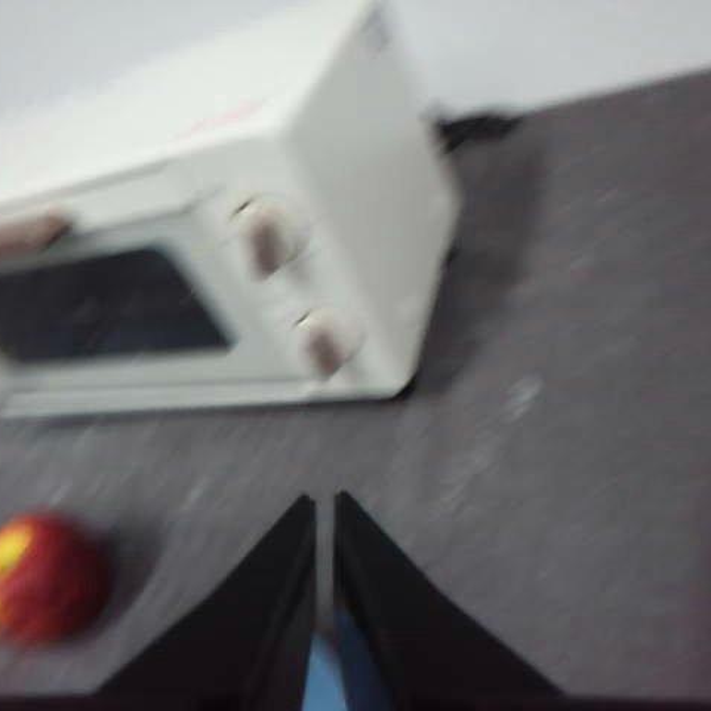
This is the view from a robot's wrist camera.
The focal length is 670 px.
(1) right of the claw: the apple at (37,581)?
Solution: No
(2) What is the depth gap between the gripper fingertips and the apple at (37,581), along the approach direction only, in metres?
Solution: Still 0.186 metres.
